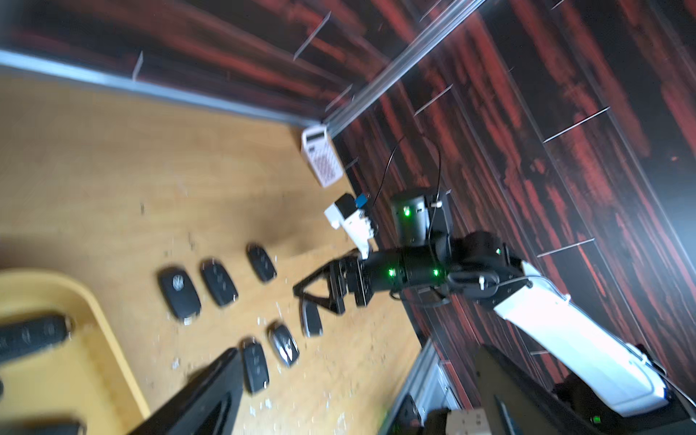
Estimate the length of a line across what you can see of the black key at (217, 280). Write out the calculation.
True size: about 7.2 cm
Endpoints: (207, 259), (229, 303)
Size in pixels = sqrt((229 - 207)^2 + (303 - 259)^2) = 49 px
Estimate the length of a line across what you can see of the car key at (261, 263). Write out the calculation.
True size: about 7.1 cm
Endpoints: (252, 243), (270, 280)
Size in pixels = sqrt((270 - 252)^2 + (280 - 243)^2) = 41 px
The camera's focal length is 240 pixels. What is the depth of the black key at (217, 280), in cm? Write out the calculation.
Distance = focal length * true size / size in pixels = 240 * 7.2 / 49 = 35.3 cm
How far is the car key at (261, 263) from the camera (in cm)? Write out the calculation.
Distance = focal length * true size / size in pixels = 240 * 7.1 / 41 = 41.6 cm
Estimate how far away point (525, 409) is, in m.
0.069
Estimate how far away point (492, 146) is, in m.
0.601
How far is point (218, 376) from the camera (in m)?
0.084
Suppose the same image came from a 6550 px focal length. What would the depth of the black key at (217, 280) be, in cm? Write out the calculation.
Distance = focal length * true size / size in pixels = 6550 * 7.2 / 49 = 962.4 cm
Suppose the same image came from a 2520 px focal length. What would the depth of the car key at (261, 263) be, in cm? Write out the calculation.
Distance = focal length * true size / size in pixels = 2520 * 7.1 / 41 = 436.4 cm
